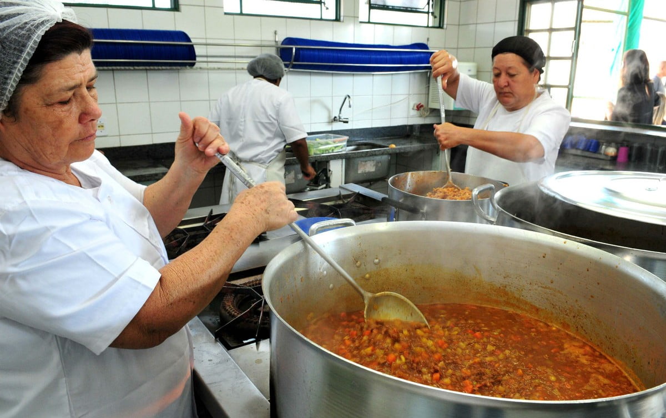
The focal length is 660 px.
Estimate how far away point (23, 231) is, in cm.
113.8
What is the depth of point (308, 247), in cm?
145.6
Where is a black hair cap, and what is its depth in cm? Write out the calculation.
Pixel: (522, 50)
Edges: (497, 42), (545, 59)
Size in the image = sqrt((545 - 497)^2 + (59 - 42)^2) = 51 px
Actual size ≈ 18.3 cm
Distance from the camera = focal length * actual size / size in the image = 660 * 18.3 / 51 = 236.8 cm
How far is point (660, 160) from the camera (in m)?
3.561
